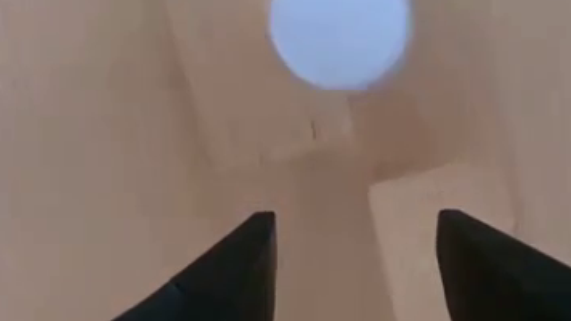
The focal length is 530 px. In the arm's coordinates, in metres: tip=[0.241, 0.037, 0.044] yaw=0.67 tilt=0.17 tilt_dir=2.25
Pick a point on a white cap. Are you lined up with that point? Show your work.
White cap: pixel (339, 5)
Where the gripper would land: (349, 174)
Gap right in the picture ≈ -0.007 m
Gap up in the picture ≈ 0.046 m
Picture right, in the arm's axes = (cos(yaw), sin(yaw)) = (cos(0.67), sin(0.67)) = (0.784, 0.621)
Picture up, in the arm's axes = (-sin(yaw), cos(yaw)) = (-0.621, 0.784)
Move = gap right · picture right + gap up · picture up = -0.007 · (0.784, 0.621) + 0.046 · (-0.621, 0.784) = (-0.034, 0.032) m
New position = tip + move = (0.241, 0.037) + (-0.034, 0.032) = (0.207, 0.069) m
Length of the move = √((-0.034)² + 0.032²) = 0.047 m
Lined up (within 0.02 m)? 0.047 ≥ 0.02, so no
